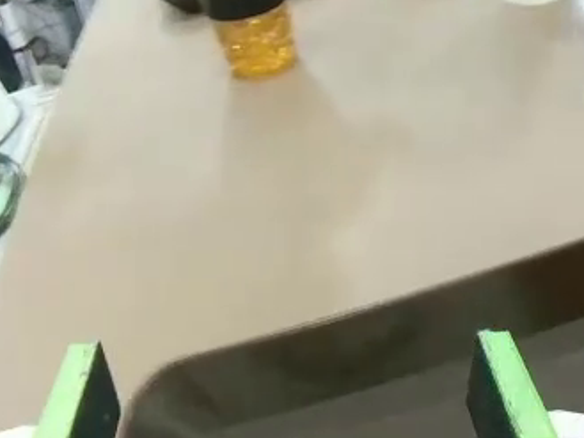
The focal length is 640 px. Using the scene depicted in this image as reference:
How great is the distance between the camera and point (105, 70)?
0.588 meters

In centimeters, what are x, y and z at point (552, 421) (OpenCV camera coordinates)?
(4.3, 3.5, 9.9)

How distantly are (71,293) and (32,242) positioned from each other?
0.234ft

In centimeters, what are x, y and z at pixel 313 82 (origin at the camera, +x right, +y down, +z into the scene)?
(1.5, -10.0, 46.5)

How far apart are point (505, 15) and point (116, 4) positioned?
49.1 centimetres

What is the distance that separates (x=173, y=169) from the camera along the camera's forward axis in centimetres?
41.5

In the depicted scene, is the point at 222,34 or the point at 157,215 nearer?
the point at 157,215

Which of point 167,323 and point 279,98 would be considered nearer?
point 167,323

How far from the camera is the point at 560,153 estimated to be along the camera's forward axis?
0.333m

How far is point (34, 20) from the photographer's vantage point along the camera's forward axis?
2866mm

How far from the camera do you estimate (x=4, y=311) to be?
0.341 metres

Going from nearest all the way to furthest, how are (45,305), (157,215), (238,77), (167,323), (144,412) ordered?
(144,412), (167,323), (45,305), (157,215), (238,77)

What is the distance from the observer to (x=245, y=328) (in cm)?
29.2

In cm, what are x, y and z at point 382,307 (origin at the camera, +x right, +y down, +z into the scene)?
(3.4, 3.4, 24.1)

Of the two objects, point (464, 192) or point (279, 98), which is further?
point (279, 98)

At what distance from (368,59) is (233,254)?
217mm

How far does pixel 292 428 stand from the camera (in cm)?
24.2

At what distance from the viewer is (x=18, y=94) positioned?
37.58 inches

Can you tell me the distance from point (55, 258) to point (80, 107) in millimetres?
203

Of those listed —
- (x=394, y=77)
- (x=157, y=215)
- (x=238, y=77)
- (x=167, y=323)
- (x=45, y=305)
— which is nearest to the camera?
(x=167, y=323)

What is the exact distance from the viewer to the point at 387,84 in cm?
44.0

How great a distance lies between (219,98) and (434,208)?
0.220 m

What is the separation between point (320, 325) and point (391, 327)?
0.027 m
